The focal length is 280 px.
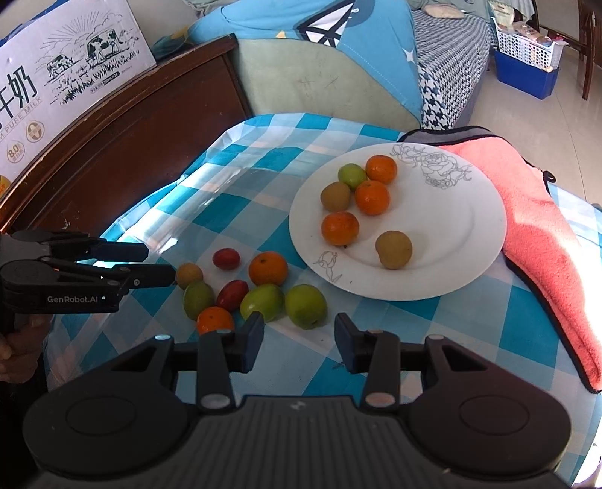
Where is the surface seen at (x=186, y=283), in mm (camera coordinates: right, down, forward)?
(-101, 28, 244)

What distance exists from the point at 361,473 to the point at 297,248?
206mm

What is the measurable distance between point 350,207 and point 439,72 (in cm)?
43.2

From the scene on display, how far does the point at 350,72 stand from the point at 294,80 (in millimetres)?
105

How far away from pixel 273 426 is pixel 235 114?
0.52 metres

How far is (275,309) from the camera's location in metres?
0.20

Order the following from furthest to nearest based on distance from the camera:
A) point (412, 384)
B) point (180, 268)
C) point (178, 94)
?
point (178, 94)
point (180, 268)
point (412, 384)

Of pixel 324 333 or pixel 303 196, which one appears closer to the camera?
pixel 324 333

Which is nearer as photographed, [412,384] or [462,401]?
[462,401]

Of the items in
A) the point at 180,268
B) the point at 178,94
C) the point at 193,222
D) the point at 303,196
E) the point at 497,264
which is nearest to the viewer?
the point at 497,264

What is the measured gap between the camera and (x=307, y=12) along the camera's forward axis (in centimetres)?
27.7

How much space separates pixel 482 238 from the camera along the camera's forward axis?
192 millimetres

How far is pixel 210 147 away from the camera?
45.0 centimetres

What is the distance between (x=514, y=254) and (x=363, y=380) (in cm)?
15.6

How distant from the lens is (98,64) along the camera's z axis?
0.27 m

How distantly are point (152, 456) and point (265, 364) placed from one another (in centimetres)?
16.4

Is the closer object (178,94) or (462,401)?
(462,401)

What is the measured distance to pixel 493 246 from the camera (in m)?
0.18

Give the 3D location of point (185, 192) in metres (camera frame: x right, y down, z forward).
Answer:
(-0.166, -0.091, 0.389)

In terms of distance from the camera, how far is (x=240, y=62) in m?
0.42

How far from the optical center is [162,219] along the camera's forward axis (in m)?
0.36

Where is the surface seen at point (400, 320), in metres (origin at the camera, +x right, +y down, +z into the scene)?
(0.075, 0.049, 0.189)

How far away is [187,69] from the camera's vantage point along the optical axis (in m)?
0.34
